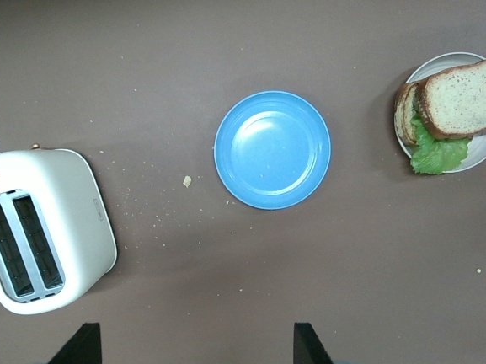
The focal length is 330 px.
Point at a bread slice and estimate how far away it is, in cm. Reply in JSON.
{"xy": [451, 96], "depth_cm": 50.3}
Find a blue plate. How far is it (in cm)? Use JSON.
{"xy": [273, 141], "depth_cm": 56.6}
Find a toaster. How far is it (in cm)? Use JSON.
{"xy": [32, 206], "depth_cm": 45.2}
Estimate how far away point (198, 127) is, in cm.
56.9
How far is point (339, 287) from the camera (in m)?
0.617
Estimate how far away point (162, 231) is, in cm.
59.6
